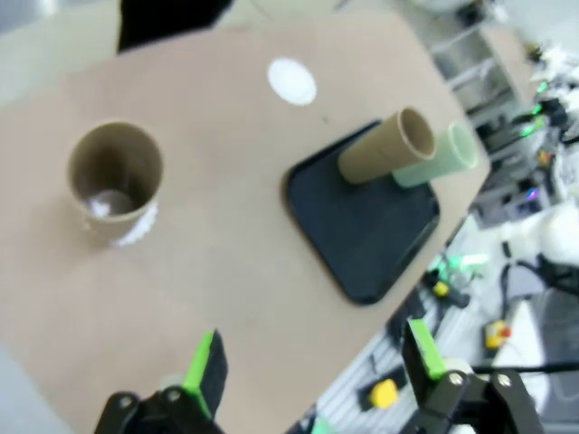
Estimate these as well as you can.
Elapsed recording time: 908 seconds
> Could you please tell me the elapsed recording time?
The elapsed recording time is 908 seconds.
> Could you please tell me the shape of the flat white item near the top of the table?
Round, like a disc
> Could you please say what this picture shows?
A gripper with black and green fingers is above a light brown table holding cups, a black tray and a flat white disc, with a cluttered area off to the right.
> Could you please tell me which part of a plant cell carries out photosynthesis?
The chloroplast
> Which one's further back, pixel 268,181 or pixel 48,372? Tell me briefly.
Checking pixel 268,181 against pixel 48,372, the farther from the camera turns out to be pixel 268,181.
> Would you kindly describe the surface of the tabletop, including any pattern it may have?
The tabletop looks plain and light brown, with no obvious pattern.
